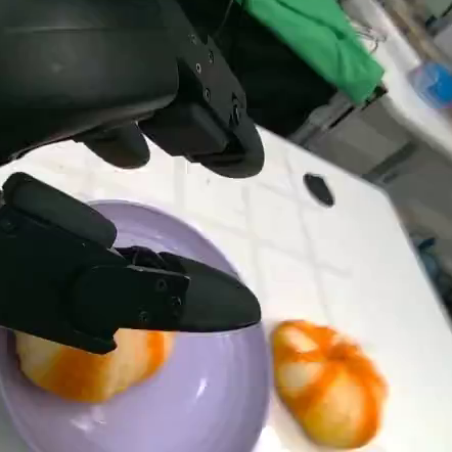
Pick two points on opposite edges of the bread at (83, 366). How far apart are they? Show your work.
Physical size ≈ 8.2 cm
Endpoints: (20, 369), (163, 364)
Size in the image = √((163 - 20)² + (369 - 364)²) = 143 px
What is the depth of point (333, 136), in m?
0.907
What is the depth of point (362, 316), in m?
0.444
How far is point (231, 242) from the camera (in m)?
0.399
